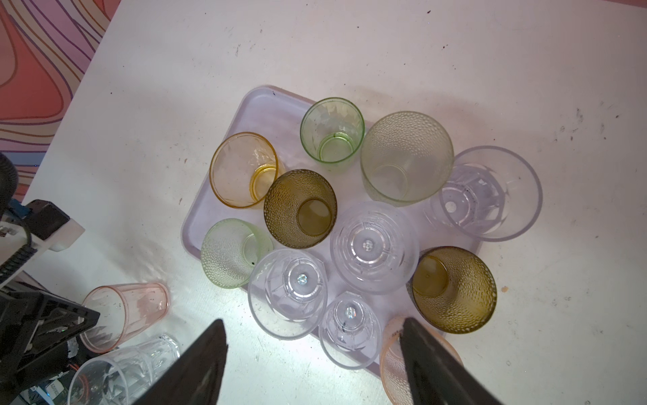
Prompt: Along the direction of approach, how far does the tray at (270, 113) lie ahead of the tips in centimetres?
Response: 32.5

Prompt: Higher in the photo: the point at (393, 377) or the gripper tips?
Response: the gripper tips

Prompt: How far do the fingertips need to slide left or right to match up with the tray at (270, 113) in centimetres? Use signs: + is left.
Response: +7.1

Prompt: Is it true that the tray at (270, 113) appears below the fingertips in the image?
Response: no

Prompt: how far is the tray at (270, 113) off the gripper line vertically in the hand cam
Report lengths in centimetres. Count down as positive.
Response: -4.5

